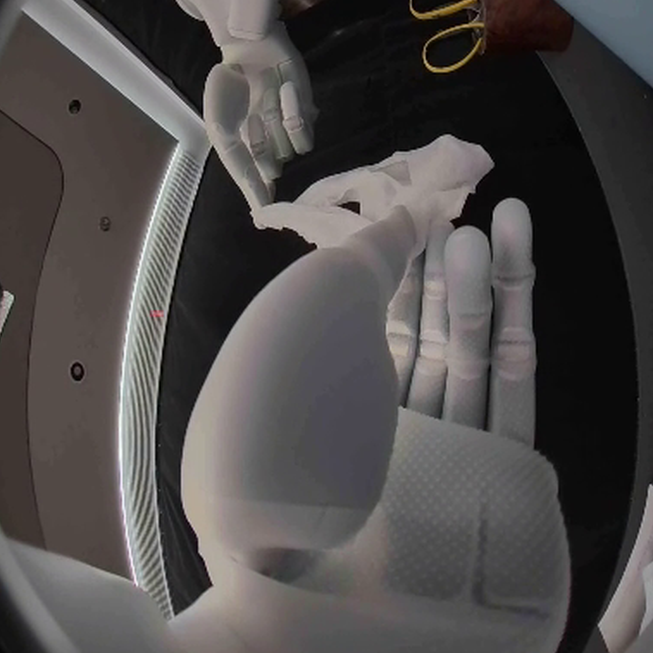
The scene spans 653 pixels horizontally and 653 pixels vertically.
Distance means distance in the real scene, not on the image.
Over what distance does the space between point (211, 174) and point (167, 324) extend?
0.661 meters

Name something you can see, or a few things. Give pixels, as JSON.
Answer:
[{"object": "scissors", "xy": [450, 9]}]

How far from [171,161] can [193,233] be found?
1.190ft

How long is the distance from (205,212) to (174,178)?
297 millimetres

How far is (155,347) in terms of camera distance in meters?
1.060

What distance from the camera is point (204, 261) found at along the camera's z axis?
0.935 metres

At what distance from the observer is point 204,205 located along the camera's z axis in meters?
1.028

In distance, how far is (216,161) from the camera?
104.9 centimetres

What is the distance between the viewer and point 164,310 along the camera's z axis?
108.3 cm

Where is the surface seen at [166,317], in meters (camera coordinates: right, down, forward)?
(-0.850, -0.017, 1.091)

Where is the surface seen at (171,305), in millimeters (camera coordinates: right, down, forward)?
(-820, -68, 1095)

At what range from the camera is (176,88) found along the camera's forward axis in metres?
0.876

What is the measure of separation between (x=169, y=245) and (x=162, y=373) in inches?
20.84

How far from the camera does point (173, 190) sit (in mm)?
1022

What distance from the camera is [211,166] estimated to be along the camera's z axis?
1.067 meters
